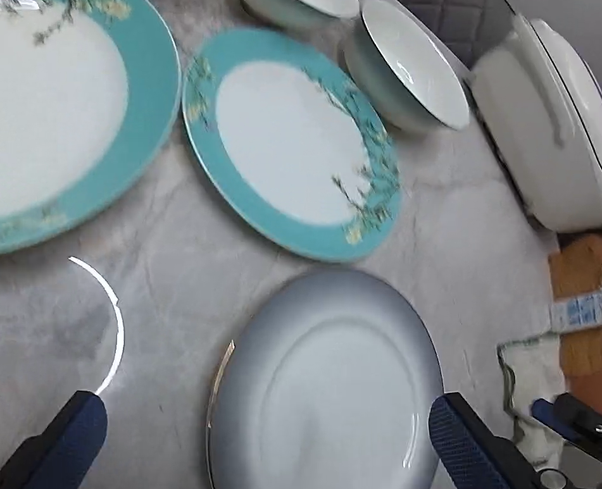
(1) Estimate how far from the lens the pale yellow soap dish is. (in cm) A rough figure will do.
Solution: Pale yellow soap dish not visible
(2) Work out which of the long white lidded casserole dish and point (129, 483) is closer to the camera.
Solution: Point (129, 483)
(3) Locate the pale marbled stone table and estimate the distance from the camera (cm).
Solution: (178, 233), 23 cm
(4) Checking: how far is point (427, 44) from my camera right now in cm? A rough figure will do.
Solution: 41 cm
(5) Point (513, 74) vs point (250, 164), which is nearer the lens?
Solution: Point (250, 164)
